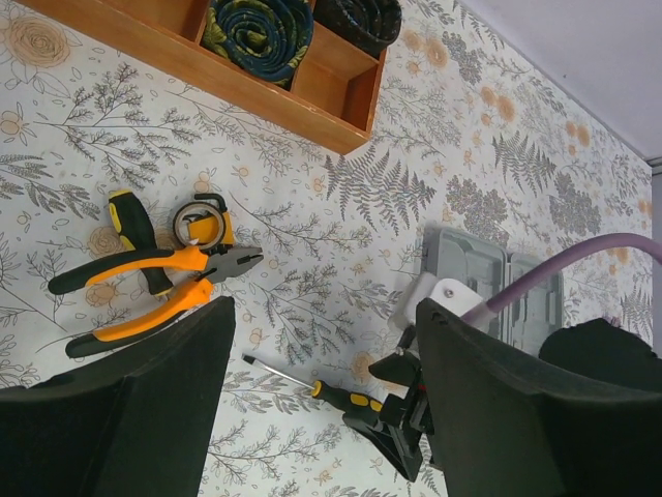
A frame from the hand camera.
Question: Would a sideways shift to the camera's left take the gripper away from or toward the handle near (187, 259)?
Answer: toward

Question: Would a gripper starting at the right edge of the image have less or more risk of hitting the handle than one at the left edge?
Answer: less

